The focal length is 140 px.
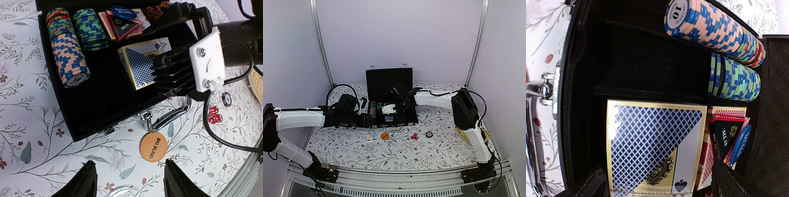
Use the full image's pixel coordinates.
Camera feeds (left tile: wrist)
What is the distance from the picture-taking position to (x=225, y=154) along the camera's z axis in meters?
0.26

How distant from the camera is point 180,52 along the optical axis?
0.09m

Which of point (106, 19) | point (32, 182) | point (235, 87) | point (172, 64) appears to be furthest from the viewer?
point (235, 87)

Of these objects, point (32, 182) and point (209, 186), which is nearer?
point (32, 182)

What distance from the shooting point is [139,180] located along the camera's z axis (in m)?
0.19

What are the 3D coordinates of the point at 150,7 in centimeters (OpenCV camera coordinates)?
(4.0, -17.9, 24.0)

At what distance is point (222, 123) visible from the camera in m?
0.28

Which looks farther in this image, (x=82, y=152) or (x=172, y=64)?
(x=82, y=152)

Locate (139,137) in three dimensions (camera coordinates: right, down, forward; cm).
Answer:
(1.3, 6.2, 20.6)

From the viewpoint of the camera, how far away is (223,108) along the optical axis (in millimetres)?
296

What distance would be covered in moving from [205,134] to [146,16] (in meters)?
0.27

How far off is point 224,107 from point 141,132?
23.8 cm

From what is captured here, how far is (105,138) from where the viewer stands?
0.19m

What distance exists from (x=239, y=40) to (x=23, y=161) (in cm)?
30.4

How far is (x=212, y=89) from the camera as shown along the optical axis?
104 mm

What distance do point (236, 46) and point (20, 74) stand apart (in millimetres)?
287

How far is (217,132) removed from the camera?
0.880 feet
